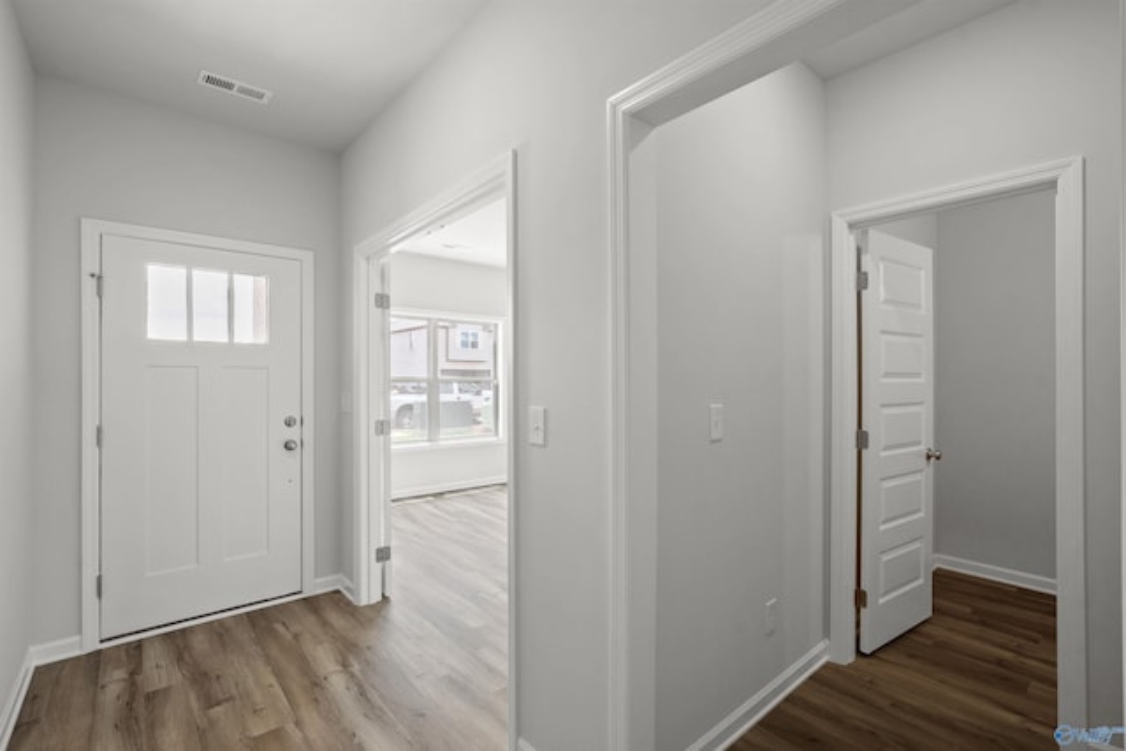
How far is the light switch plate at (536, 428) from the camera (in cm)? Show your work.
Edge pixels: (537, 405), (537, 446)
True span ≈ 13.9 cm
Span in pixels = 446 - 405 = 41 px
Focal length ≈ 550 px
Distance = focal length · true span / span in pixels = 550 · 13.9 / 41 = 186.5 cm
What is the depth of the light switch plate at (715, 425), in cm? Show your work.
Edge pixels: (716, 403), (716, 442)
True span ≈ 14.4 cm
Span in pixels = 442 - 403 = 39 px
Distance = focal length · true span / span in pixels = 550 · 14.4 / 39 = 203.1 cm
